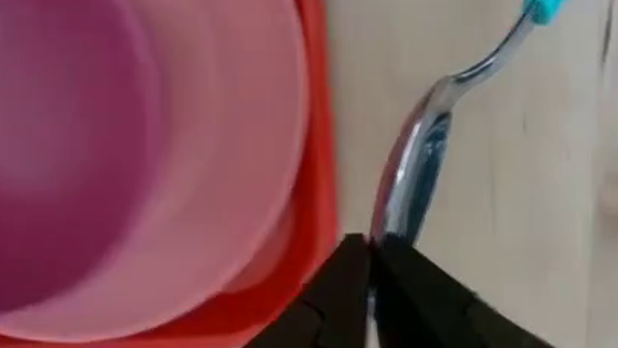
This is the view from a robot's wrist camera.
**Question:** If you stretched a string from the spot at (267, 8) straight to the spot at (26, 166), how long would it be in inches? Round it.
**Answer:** 5

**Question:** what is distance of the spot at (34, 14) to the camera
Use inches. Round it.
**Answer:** 8

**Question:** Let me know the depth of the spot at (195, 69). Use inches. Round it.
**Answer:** 9

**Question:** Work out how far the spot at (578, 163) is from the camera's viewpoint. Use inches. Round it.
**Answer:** 9

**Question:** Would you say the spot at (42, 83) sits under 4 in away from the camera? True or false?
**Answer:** False.

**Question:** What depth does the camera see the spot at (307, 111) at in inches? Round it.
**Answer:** 8

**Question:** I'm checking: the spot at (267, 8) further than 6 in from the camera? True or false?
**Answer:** True.

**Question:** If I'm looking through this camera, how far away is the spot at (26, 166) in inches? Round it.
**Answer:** 8

